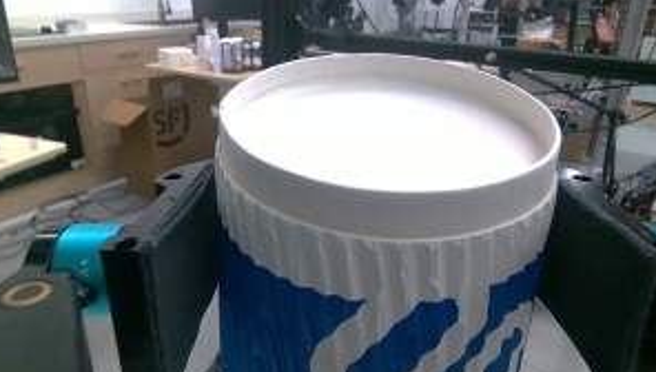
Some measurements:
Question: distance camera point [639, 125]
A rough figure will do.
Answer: About 4.3 m from the camera.

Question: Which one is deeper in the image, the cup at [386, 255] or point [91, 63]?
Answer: Point [91, 63] is further.

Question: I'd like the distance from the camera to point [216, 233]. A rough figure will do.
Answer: Depth: 0.1 m.

